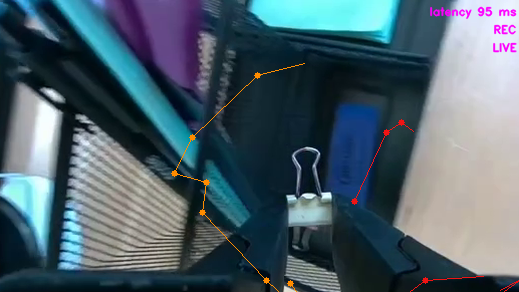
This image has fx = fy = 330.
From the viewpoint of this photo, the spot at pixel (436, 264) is 6.0 cm away.
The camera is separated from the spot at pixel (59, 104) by 10.4 cm.
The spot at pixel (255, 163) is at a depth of 16.5 cm.
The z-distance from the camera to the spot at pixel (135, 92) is 10.4 cm.
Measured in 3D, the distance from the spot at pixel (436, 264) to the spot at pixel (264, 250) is 3.3 cm.
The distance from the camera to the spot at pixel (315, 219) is 10.0 cm.
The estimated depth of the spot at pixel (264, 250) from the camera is 6.6 cm.
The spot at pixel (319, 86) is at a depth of 16.8 cm.
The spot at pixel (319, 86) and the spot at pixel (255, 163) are 5.2 cm apart.
